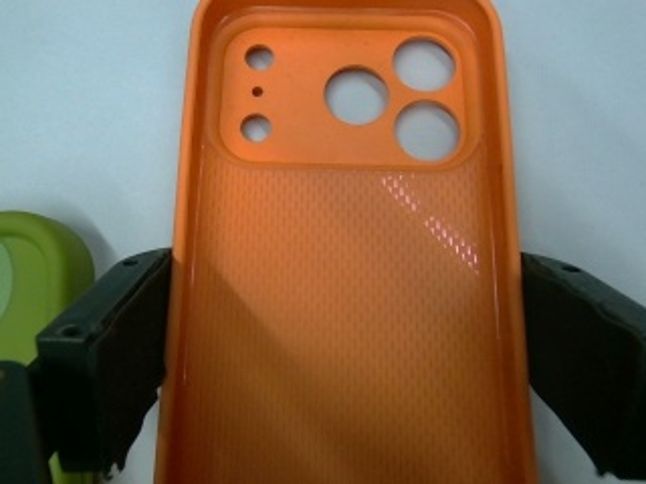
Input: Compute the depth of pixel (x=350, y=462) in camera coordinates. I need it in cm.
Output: Approximately 8.3 centimetres.
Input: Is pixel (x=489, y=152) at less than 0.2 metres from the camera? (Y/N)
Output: Y.
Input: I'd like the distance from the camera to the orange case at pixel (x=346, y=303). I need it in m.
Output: Approximately 0.089 metres.
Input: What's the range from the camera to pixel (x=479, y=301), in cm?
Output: Approximately 9.0 centimetres.
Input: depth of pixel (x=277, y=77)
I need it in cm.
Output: Approximately 10.0 centimetres.
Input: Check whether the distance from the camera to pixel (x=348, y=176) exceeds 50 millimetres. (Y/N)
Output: Y.
